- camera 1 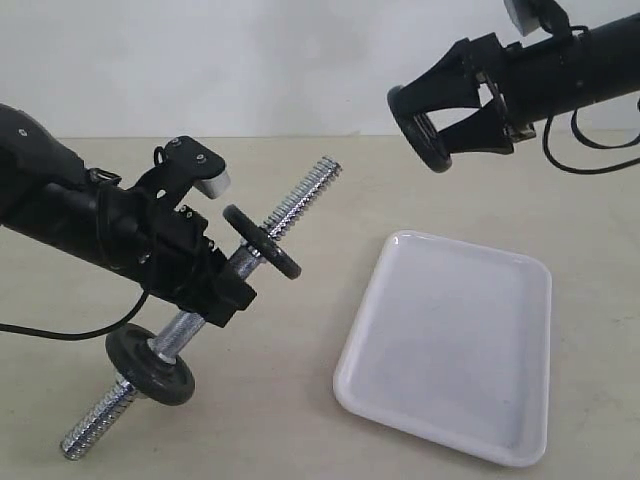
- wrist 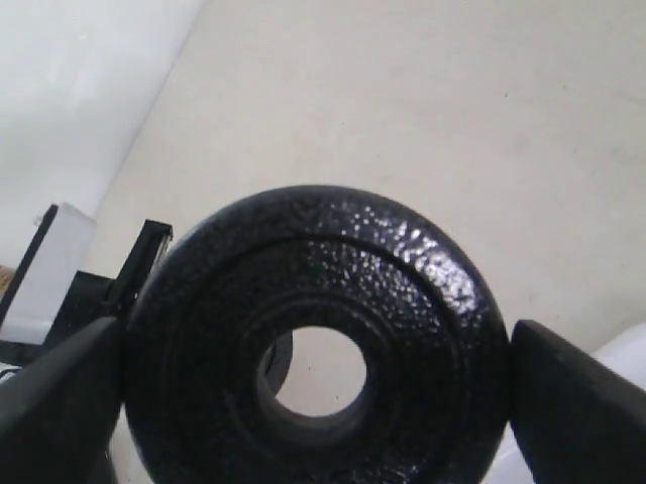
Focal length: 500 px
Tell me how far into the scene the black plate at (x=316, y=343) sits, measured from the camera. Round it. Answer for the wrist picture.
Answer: 17 inches
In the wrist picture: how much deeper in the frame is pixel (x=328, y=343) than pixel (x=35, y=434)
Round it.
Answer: 13 inches
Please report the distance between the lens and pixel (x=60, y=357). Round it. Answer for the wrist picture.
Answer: 4 inches
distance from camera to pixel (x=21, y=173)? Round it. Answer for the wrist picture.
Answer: 31 inches
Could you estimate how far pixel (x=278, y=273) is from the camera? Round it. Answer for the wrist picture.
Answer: 4 inches
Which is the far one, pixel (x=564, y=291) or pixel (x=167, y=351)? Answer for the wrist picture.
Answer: pixel (x=564, y=291)
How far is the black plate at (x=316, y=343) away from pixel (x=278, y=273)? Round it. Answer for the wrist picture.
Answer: 13 inches
